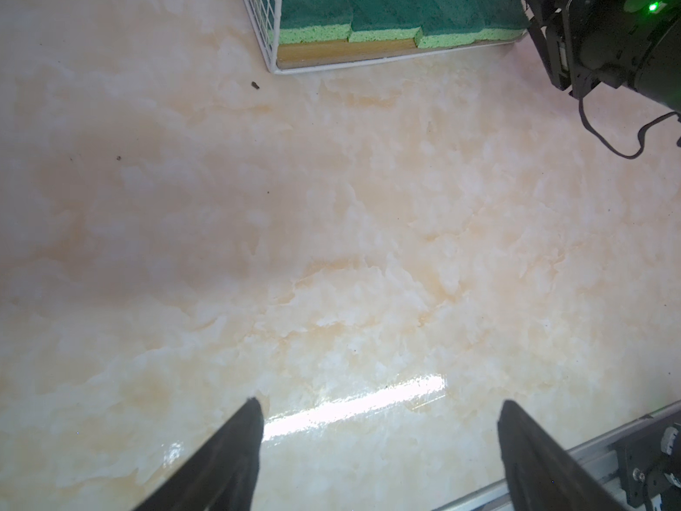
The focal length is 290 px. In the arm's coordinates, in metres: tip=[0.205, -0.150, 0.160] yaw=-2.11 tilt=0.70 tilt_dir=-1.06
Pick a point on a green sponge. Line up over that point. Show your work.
Green sponge: at (315, 11)
Spot straight below the gripper: (307, 340)
Error right in the image ≈ -0.007 m (as if seen from straight overhead; perspective puts the point's pixel right of the landing spot)
Error up in the image ≈ 0.237 m
Image right, in the arm's axes = (cos(yaw), sin(yaw)) = (cos(-2.11), sin(-2.11)) = (-0.513, -0.858)
Image up, in the arm's axes = (-sin(yaw), cos(yaw)) = (0.858, -0.513)
Move = error right · image right + error up · image up = -0.007 · (-0.513, -0.858) + 0.237 · (0.858, -0.513) = (0.207, -0.116) m
Goal = tip + move = (0.205, -0.150) + (0.207, -0.116) = (0.412, -0.266) m
Distance to move = √(0.207² + (-0.116)²) = 0.237 m
Already lined up (within 0.02 m)? 0.237 ≥ 0.02, so no
